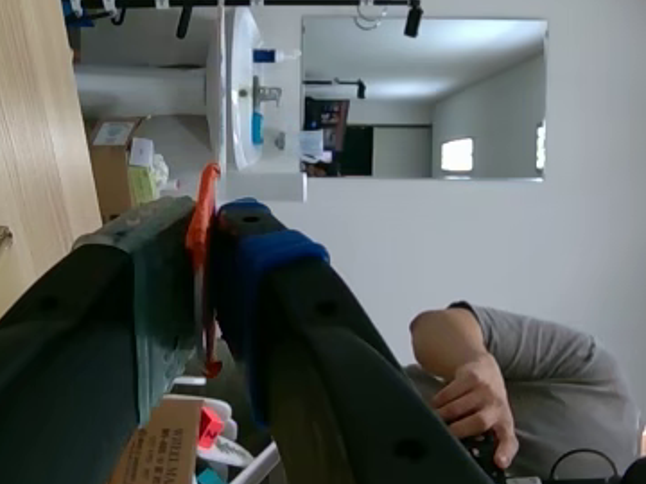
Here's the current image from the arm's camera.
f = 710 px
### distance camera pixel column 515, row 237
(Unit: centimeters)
266.8 cm

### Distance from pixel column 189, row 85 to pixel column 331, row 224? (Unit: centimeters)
74.2 cm

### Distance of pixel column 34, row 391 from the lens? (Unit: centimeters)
7.4 cm

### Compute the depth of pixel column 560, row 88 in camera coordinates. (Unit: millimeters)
2598 mm

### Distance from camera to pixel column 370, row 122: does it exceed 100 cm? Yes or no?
Yes

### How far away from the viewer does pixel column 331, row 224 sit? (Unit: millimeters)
2661 mm

